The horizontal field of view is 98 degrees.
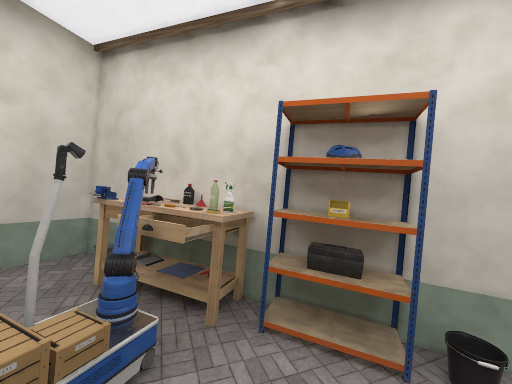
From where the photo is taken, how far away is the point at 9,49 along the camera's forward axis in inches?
92.45

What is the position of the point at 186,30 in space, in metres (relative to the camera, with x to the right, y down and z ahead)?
(-0.786, -1.827, 2.531)

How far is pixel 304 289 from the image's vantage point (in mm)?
2058

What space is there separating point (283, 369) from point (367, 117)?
1951mm

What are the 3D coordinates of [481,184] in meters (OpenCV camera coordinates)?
(1.631, -0.054, 1.619)

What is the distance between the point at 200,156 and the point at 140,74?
148.3 cm

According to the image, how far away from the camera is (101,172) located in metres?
3.148

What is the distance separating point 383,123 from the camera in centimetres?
186.2

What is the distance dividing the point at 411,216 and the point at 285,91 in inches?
61.50

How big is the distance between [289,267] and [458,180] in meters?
1.420

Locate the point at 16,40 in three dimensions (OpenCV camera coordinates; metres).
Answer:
(-2.559, -1.619, 2.390)

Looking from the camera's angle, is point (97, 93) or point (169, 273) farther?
point (97, 93)

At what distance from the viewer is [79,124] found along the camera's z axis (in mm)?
3009

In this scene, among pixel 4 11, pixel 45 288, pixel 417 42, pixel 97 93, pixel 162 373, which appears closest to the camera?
pixel 162 373

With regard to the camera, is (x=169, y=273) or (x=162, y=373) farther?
(x=169, y=273)

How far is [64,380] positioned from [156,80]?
115.18 inches

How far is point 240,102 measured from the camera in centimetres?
236.4

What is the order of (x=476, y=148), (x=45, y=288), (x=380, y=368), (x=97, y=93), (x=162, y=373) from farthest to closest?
1. (x=97, y=93)
2. (x=45, y=288)
3. (x=476, y=148)
4. (x=380, y=368)
5. (x=162, y=373)

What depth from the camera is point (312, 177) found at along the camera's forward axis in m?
2.065

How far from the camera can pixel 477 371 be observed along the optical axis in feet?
4.197

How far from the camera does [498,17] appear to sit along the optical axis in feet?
5.281

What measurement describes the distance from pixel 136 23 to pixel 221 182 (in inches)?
84.44

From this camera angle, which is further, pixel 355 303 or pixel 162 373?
pixel 355 303
